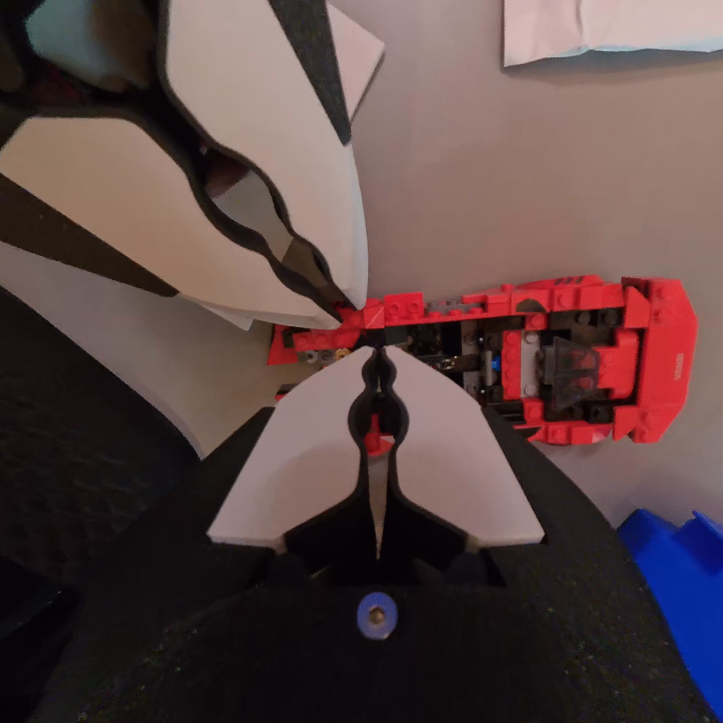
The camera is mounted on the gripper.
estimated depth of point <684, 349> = 119 mm
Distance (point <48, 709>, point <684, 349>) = 180 mm
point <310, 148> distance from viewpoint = 91 mm
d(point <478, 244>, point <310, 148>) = 89 mm
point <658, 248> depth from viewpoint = 145 mm
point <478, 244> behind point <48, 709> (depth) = 107 mm
